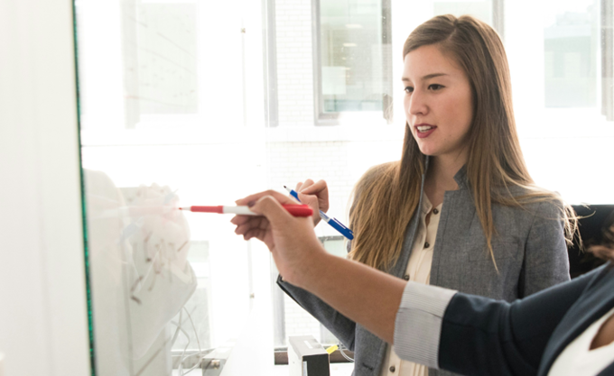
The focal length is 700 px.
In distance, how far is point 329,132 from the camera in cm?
288

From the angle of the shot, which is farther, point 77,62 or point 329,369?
point 329,369

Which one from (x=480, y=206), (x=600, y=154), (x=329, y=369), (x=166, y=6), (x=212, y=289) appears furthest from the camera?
(x=600, y=154)

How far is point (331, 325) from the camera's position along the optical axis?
1.53 m

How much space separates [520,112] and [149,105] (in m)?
2.28

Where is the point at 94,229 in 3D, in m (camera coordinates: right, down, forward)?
(-0.19, 0.04, 0.66)

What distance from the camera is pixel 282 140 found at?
288cm

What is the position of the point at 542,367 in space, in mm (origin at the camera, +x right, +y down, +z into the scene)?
(280, 214, 796)

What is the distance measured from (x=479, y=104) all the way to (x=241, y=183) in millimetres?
589

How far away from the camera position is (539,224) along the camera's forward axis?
4.70 feet

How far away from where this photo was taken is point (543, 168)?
9.50 ft

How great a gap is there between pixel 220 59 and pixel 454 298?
28.0 inches

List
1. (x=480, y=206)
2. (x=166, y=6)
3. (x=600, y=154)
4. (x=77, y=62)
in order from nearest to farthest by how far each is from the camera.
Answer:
1. (x=77, y=62)
2. (x=166, y=6)
3. (x=480, y=206)
4. (x=600, y=154)

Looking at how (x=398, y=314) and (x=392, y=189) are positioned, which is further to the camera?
(x=392, y=189)

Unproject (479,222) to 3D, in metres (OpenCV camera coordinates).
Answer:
(0.37, 0.07, 1.46)

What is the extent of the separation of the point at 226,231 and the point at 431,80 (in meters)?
0.56

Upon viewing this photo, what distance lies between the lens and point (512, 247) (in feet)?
4.68

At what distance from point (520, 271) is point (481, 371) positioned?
515 mm

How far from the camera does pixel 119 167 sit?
29.8 inches

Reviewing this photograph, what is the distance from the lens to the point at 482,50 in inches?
60.6

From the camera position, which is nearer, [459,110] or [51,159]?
[51,159]

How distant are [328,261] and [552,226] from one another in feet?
2.07

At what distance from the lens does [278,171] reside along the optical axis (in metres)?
2.88
